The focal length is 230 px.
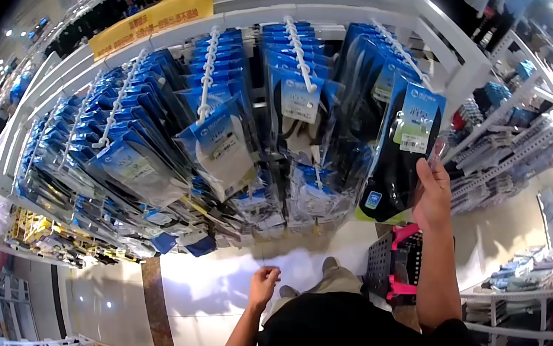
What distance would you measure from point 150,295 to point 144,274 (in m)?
0.180

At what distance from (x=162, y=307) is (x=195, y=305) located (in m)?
0.362

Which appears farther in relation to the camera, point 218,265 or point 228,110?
point 218,265

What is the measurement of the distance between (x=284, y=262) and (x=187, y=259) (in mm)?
748

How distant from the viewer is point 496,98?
740 millimetres

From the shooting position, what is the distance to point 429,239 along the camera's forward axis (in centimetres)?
29.9

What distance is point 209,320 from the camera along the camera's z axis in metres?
1.366

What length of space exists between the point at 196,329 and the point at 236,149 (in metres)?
1.651

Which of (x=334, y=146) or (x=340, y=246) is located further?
(x=340, y=246)

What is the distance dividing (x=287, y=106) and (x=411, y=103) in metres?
0.179

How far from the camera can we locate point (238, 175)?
0.437 meters

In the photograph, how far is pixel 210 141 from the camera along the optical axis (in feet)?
1.012

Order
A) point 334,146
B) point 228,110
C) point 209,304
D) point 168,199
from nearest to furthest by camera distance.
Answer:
point 228,110 → point 168,199 → point 334,146 → point 209,304

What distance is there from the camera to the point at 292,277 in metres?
1.449

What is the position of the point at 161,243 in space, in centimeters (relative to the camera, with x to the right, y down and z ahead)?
(-50.9, 28.4, 86.1)

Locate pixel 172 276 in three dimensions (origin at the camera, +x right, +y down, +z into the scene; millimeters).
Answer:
(-874, 801, 1575)

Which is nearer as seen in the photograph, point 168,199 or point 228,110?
point 228,110

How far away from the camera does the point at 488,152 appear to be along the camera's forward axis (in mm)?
915

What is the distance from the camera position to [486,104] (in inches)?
32.87

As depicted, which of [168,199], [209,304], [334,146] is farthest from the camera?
[209,304]

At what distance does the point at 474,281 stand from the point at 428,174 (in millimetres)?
2228

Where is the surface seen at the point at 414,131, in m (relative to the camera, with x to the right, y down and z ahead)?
(0.189, -0.064, 0.272)

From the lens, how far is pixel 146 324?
142.1cm
